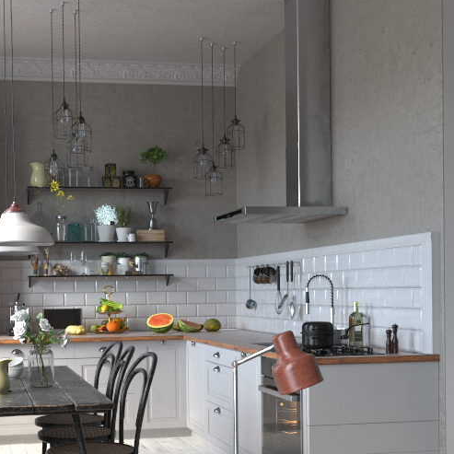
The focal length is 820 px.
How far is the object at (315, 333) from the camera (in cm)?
454.8
